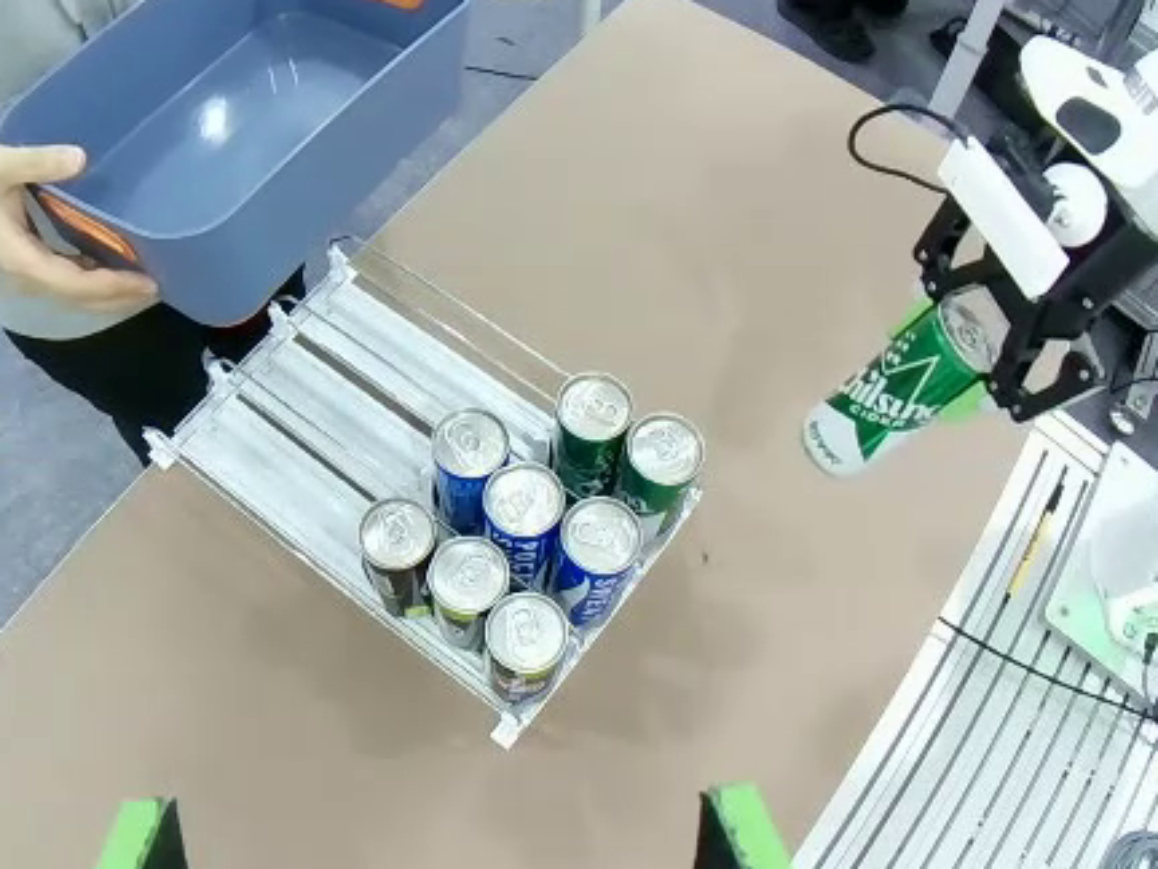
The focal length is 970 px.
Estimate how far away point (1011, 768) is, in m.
0.79
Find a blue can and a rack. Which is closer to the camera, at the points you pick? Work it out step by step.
Blue can: pixel (526, 494), depth ≈ 60.9 cm
Rack: pixel (312, 433), depth ≈ 78.3 cm
Compare the depths: 60.9 < 78.3
Answer: blue can
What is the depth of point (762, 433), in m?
0.77
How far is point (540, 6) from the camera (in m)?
2.26
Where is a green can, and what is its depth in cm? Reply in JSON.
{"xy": [936, 355], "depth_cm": 48.5}
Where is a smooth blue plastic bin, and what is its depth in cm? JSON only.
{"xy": [264, 87], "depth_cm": 67.2}
